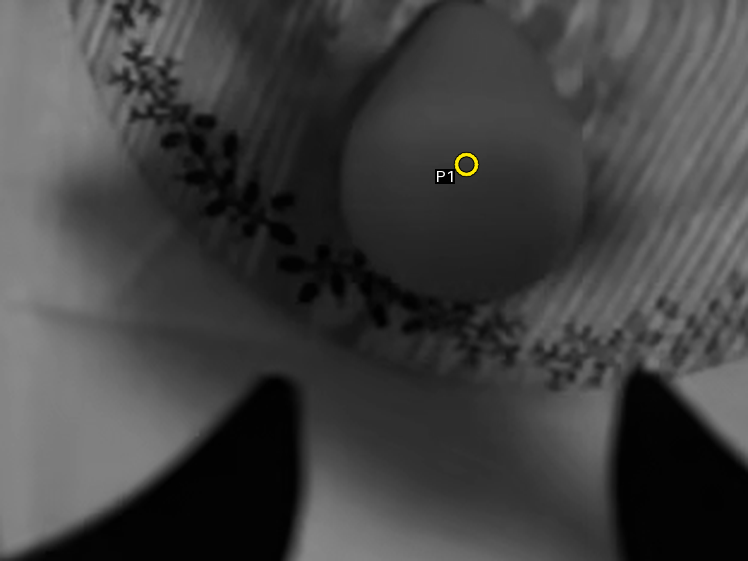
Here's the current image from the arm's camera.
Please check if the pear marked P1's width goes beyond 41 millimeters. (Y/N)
Y

